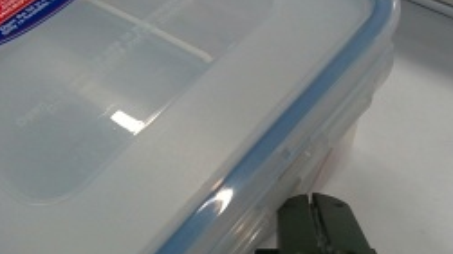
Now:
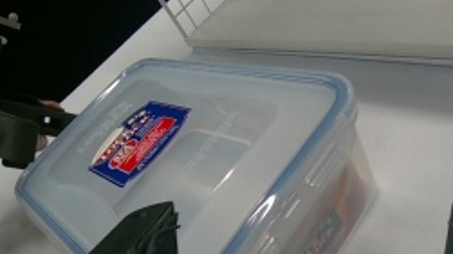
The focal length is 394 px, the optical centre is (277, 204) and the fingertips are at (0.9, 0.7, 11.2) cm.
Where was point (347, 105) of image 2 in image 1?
[385, 31]
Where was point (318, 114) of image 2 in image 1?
[338, 37]
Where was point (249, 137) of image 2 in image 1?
[209, 48]
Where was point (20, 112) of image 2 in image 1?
out of view
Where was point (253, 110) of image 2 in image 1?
out of view
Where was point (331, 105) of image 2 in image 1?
[361, 24]
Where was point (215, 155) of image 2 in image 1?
[145, 62]
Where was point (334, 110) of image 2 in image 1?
[364, 36]
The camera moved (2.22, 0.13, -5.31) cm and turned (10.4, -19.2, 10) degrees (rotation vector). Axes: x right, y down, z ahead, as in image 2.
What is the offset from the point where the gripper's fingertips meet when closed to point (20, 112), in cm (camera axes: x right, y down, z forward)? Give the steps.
Match in image 1: out of view, so can't triangulate
Depth ≈ 28.3 cm
Right of the camera ≈ -18.6 cm
Down from the camera ≈ -6.7 cm
Offset = (right, down, depth) − fingertips = (-18.6, -6.7, 28.3) − (0.9, 0.7, 11.2) = (-19.5, -7.4, 17.1) cm
Is that point where the fingertips would close? no
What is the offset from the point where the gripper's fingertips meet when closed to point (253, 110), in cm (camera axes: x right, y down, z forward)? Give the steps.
Match in image 1: out of view, so can't triangulate
Depth ≈ 17.1 cm
Right of the camera = (x − centre x) × depth ÷ focal length = (253 − 277) × 17.1 ÷ 394 = -1.0 cm
Down from the camera = (y − centre y) × depth ÷ focal length = (110 − 204) × 17.1 ÷ 394 = -4.1 cm
Offset = (right, down, depth) − fingertips = (-1.0, -4.1, 17.1) − (0.9, 0.7, 11.2) = (-1.9, -4.8, 5.9) cm
Is that point where the fingertips would close? no
